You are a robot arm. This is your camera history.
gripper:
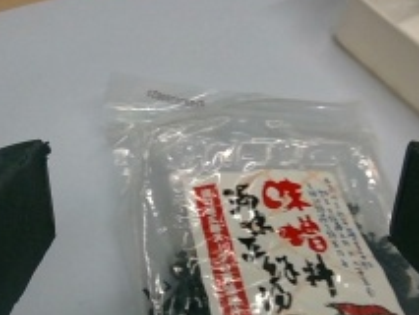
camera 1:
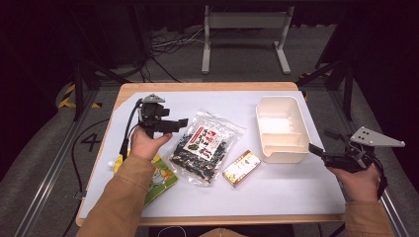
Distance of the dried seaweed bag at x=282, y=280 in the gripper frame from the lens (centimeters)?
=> 21.2
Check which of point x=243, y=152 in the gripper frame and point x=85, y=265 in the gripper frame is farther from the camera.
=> point x=243, y=152 in the gripper frame
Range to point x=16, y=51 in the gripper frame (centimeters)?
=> 29.5
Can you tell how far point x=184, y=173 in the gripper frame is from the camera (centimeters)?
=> 25.7
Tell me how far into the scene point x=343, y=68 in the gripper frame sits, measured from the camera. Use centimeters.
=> 37.1
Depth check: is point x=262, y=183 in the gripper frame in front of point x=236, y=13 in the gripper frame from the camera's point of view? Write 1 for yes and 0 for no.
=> 1
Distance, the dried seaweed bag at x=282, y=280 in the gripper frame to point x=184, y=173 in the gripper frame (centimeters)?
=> 8.6
